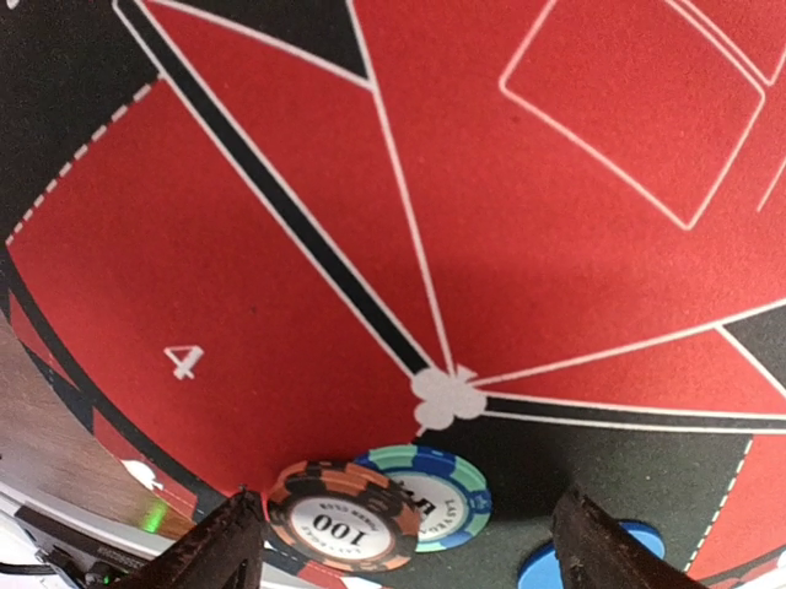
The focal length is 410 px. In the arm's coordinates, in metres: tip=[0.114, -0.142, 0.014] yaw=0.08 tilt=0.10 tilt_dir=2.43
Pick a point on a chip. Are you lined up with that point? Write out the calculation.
Chip: at (448, 490)
Going straight down, the gripper lands at: (408, 517)
Error right in the picture ≈ 0.010 m
Error up in the picture ≈ 0.007 m
Picture right, in the arm's axes = (cos(yaw), sin(yaw)) = (cos(0.08), sin(0.08)) = (0.997, 0.080)
Picture up, in the arm's axes = (-sin(yaw), cos(yaw)) = (-0.080, 0.997)
Move = error right · picture right + error up · picture up = 0.010 · (0.997, 0.080) + 0.007 · (-0.080, 0.997) = (0.009, 0.008) m
New position = tip + move = (0.114, -0.142) + (0.009, 0.008) = (0.123, -0.134) m
Length of the move = √(0.009² + 0.008²) = 0.012 m
Lined up (within 0.02 m)? 0.012 < 0.02, so yes
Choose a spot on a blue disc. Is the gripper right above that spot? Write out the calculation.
Blue disc: at (542, 567)
Going straight down, the gripper lands at: (408, 517)
Error right in the picture ≈ 0.039 m
Error up in the picture ≈ -0.028 m
Picture right, in the arm's axes = (cos(yaw), sin(yaw)) = (cos(0.08), sin(0.08)) = (0.997, 0.080)
Picture up, in the arm's axes = (-sin(yaw), cos(yaw)) = (-0.080, 0.997)
Move = error right · picture right + error up · picture up = 0.039 · (0.997, 0.080) + (-0.028) · (-0.080, 0.997) = (0.041, -0.025) m
New position = tip + move = (0.114, -0.142) + (0.041, -0.025) = (0.155, -0.167) m
Length of the move = √(0.041² + (-0.025)²) = 0.048 m
Lined up (within 0.02 m)? 0.048 ≥ 0.02, so no
